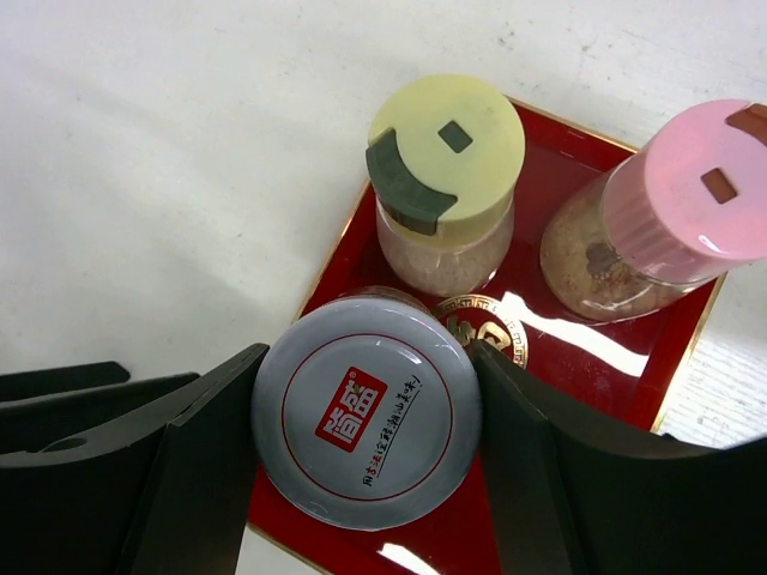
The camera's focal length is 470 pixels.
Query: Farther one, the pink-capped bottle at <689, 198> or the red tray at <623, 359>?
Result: red tray
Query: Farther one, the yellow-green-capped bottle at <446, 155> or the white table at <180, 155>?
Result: white table
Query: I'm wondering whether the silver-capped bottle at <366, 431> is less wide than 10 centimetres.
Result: yes
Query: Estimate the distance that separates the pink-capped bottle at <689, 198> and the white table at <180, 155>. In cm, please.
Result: 25.3
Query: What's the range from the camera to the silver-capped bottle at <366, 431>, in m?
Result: 0.120
